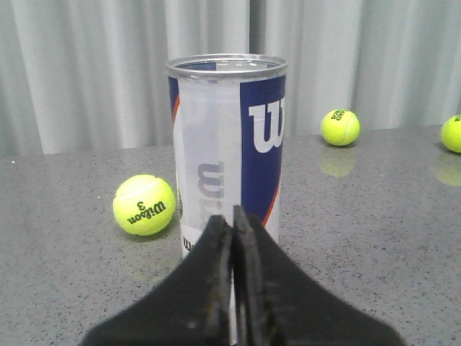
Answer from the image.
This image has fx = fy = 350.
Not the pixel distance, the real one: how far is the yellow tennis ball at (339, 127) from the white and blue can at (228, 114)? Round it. 0.46 m
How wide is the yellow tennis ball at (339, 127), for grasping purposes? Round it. 0.06 m
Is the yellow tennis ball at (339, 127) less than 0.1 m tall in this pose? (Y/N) Y
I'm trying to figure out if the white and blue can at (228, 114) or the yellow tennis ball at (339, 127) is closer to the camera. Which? The white and blue can
